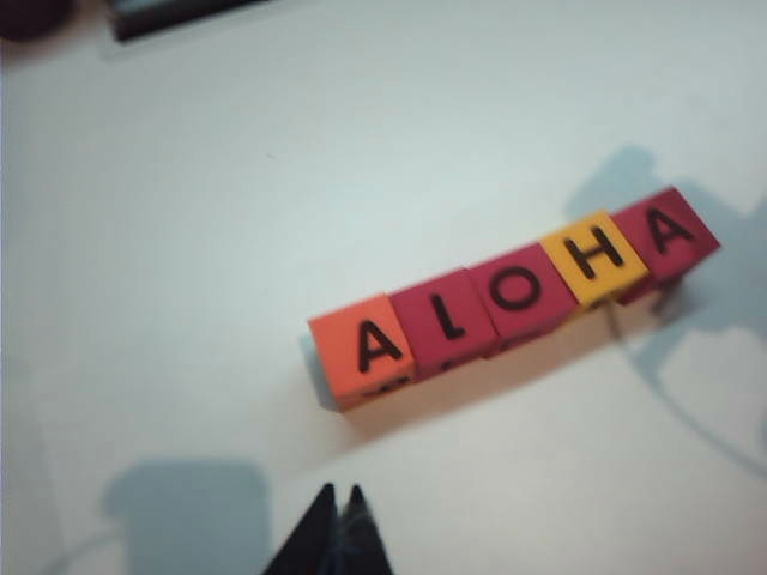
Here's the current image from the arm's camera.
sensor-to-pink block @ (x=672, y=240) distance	13.2 in
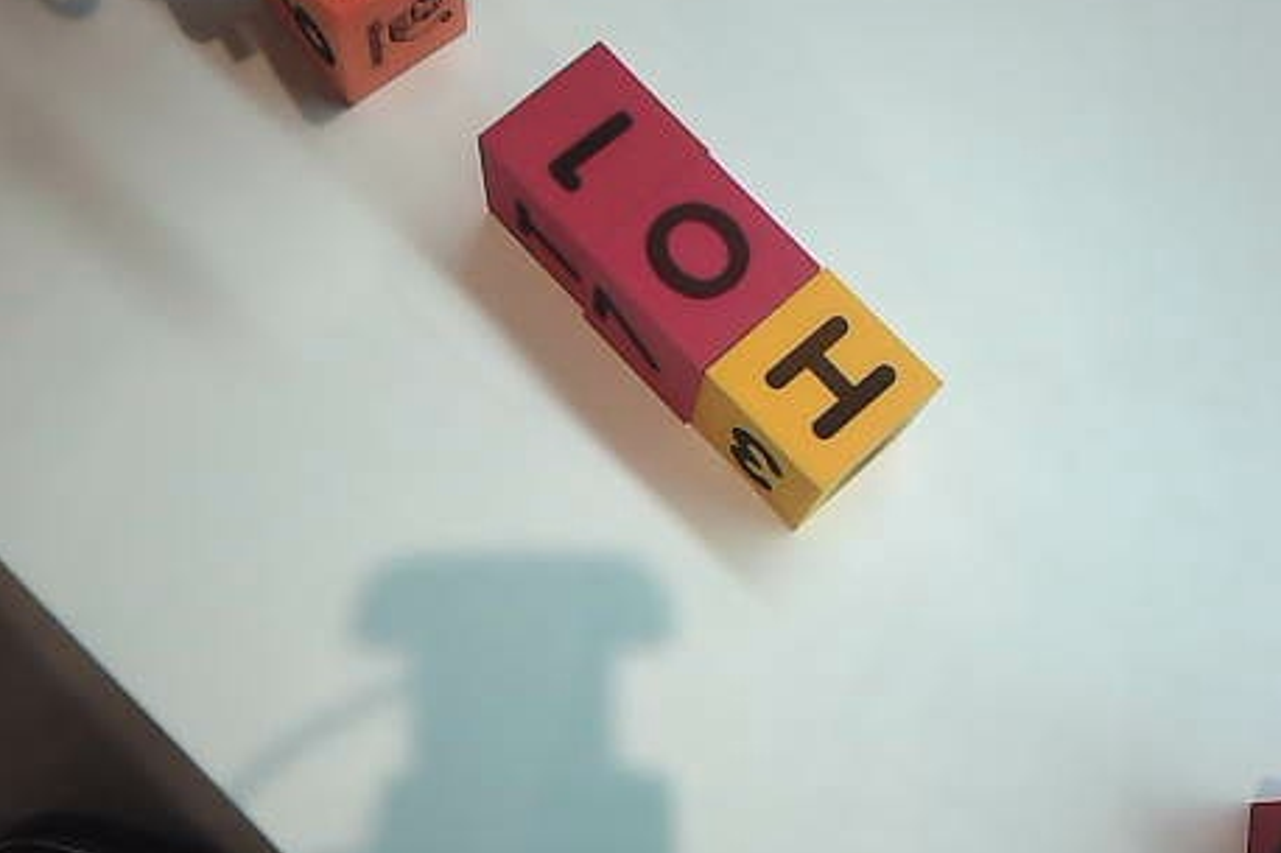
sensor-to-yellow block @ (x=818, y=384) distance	13.8 in
